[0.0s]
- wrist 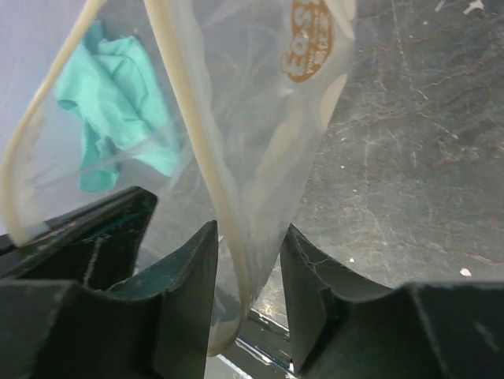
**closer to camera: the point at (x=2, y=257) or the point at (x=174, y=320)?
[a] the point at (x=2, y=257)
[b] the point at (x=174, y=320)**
[b]

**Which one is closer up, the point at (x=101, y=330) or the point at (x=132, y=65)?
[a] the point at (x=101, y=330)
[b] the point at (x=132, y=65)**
[a]

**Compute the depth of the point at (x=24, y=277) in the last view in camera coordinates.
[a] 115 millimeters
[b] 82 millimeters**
[a]

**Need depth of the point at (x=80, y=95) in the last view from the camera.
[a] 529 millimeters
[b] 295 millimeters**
[a]

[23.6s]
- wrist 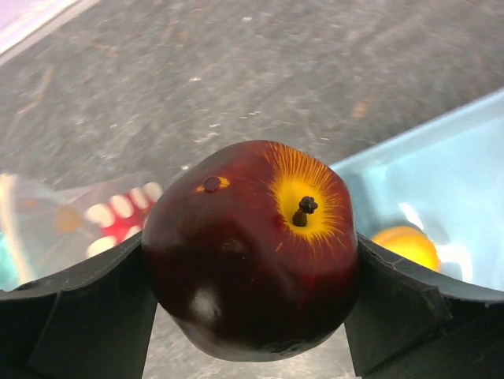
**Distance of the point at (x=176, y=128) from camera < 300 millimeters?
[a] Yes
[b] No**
[b]

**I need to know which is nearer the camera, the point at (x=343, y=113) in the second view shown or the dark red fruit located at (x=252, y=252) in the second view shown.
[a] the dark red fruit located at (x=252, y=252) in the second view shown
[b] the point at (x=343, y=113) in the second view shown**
[a]

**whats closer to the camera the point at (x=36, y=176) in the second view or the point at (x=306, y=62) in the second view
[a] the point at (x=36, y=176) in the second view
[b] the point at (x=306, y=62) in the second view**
[b]

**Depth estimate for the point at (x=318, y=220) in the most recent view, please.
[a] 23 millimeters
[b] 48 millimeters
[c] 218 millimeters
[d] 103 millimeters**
[d]

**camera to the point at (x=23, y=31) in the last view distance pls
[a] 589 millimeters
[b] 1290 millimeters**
[a]

